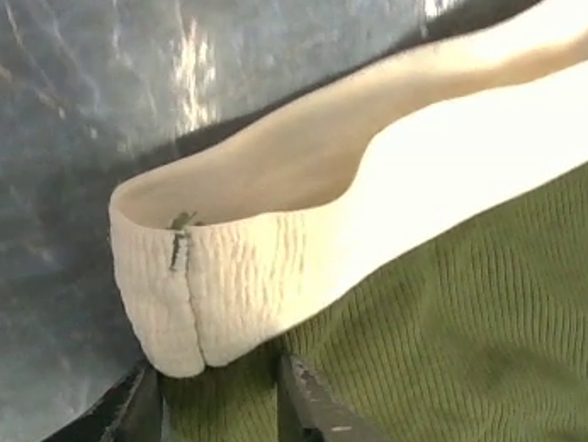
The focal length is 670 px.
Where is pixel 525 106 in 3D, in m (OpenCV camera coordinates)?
(0.048, -0.023, 0.147)

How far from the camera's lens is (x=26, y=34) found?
114 mm

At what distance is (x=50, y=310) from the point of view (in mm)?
132

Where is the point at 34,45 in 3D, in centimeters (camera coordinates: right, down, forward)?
(-4.5, -3.1, 11.5)

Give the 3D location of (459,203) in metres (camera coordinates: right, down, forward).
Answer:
(0.036, -0.004, 0.153)

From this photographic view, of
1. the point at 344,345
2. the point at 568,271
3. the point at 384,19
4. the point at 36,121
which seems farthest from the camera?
the point at 568,271

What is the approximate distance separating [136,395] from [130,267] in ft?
0.085

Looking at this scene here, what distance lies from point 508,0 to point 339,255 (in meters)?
0.067

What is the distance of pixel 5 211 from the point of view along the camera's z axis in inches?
4.79

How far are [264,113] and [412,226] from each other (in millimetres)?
41

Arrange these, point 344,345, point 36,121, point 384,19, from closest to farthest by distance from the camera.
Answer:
point 36,121 → point 384,19 → point 344,345

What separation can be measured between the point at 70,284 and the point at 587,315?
0.142 m

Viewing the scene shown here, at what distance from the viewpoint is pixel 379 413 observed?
0.172 meters

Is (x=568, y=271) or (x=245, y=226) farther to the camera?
(x=568, y=271)

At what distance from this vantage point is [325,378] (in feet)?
0.536

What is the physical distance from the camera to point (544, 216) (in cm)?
17.5

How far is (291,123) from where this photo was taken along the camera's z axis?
5.40 inches

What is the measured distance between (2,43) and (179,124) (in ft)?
0.115

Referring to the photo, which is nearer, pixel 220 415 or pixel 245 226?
pixel 245 226

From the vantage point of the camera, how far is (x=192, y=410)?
151mm

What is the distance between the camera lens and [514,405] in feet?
0.623

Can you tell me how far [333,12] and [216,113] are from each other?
1.19 inches

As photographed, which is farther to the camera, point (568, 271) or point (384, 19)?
point (568, 271)
